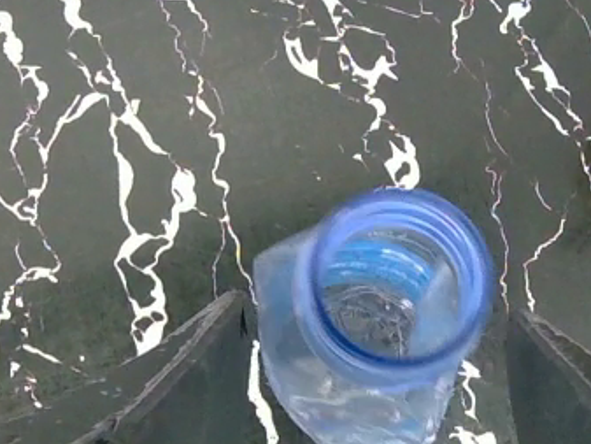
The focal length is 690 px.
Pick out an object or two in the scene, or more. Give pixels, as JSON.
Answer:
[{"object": "uncapped blue bottle", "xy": [339, 415]}]

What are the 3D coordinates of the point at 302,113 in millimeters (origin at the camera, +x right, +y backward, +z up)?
(4, -344, 54)

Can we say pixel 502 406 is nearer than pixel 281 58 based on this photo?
Yes

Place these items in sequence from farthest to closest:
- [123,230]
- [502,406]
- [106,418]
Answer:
[123,230]
[502,406]
[106,418]

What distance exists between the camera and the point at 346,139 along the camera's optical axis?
34.1cm

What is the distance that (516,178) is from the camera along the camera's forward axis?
1.096ft

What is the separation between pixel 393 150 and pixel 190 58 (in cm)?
11.1

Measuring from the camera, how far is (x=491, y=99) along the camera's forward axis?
0.344 metres

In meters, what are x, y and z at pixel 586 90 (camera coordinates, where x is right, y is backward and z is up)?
(0.152, -0.344, 0.069)

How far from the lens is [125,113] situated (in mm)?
346

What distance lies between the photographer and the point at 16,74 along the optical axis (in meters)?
0.352

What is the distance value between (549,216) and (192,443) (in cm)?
26.4

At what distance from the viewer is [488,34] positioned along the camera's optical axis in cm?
35.2

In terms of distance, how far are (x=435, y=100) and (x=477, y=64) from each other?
3.1 centimetres

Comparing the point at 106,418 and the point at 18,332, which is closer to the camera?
the point at 106,418

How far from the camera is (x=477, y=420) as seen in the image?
1.012 feet

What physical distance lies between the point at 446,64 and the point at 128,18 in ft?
0.530

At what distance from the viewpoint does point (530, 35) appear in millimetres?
351
